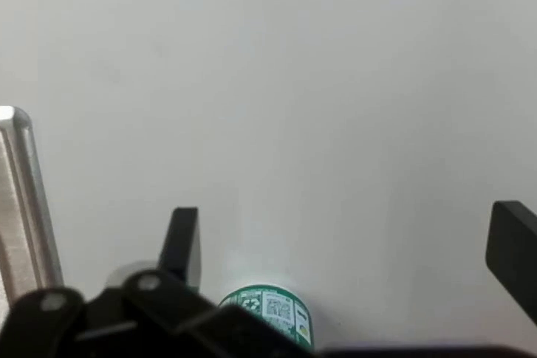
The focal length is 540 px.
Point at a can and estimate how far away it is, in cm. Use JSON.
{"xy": [283, 311], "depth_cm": 28.0}
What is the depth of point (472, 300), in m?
0.302
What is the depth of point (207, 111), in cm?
26.5
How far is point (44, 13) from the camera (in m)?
0.250
